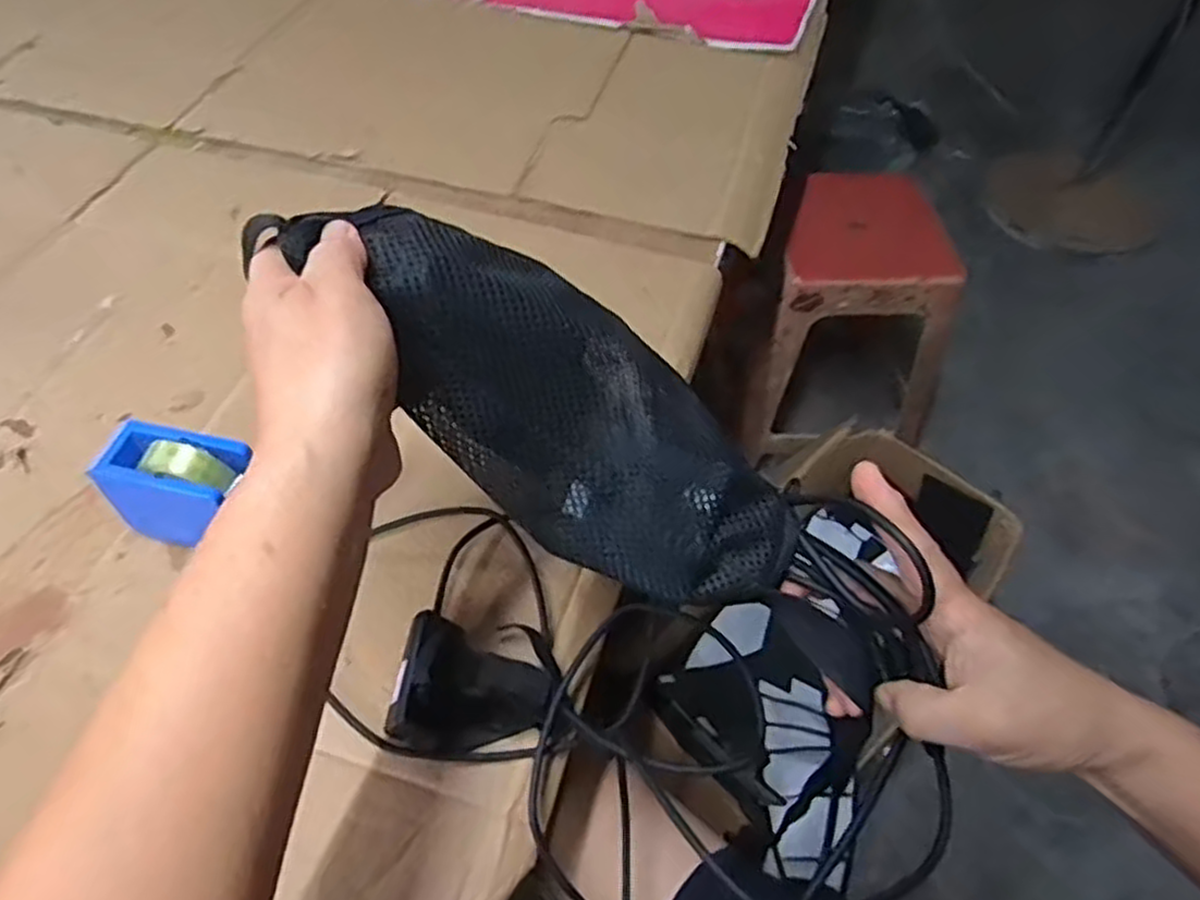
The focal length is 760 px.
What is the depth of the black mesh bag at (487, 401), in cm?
36.9
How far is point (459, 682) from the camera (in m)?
0.42
